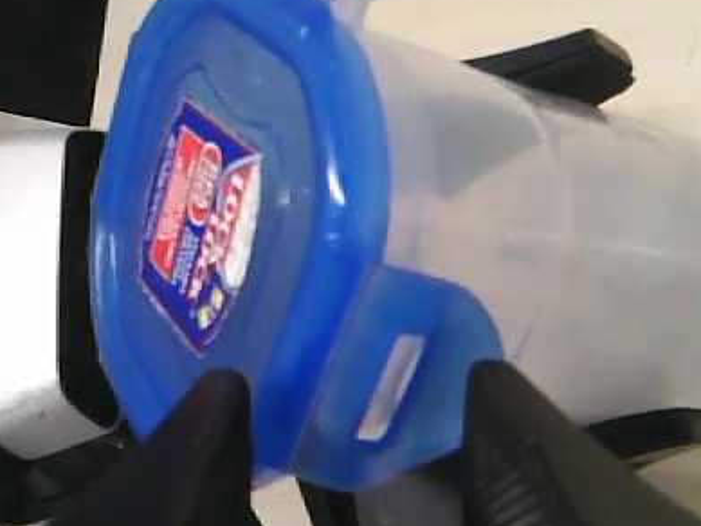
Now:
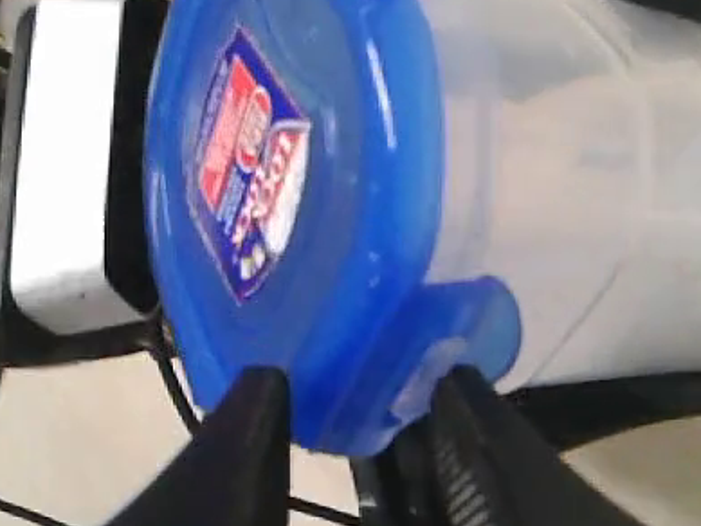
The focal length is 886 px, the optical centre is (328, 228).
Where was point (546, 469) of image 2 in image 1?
on the gripper
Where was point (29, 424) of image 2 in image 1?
out of view
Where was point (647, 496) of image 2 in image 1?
out of view
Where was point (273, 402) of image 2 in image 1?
on the gripper
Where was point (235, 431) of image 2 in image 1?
on the gripper
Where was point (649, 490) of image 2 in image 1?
hidden
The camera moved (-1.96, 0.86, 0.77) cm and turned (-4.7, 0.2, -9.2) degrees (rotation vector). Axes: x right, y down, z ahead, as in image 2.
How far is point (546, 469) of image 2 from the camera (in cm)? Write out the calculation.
In image 1: it moves with the camera, so can't triangulate
Depth ≈ 8.7 cm
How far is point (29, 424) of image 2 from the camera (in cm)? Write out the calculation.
In image 1: out of view, so can't triangulate
Depth ≈ 57.4 cm
